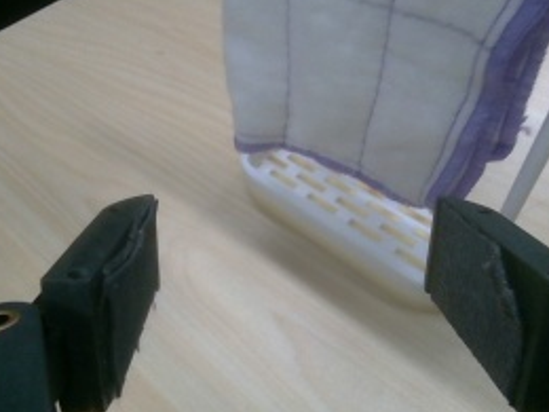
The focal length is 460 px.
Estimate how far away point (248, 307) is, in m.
0.26
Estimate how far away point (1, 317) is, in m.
0.07
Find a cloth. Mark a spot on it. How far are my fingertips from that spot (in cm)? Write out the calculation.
Where the fingertips would meet: pixel (286, 221), depth: about 11.2 cm
Cloth: pixel (389, 32), depth: about 16.7 cm
Ahead = object depth - fingertip depth = 16.7 - 11.2 = 5.5 cm
Right of the fingertips: about 4.2 cm
Down from the fingertips: about -6.6 cm
Total distance = sqrt(ahead^2 + right^2 + down^2) = sqrt(5.5^2 + 4.2^2 + (-6.6)^2) = 9.6 cm
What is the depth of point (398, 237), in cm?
26.0
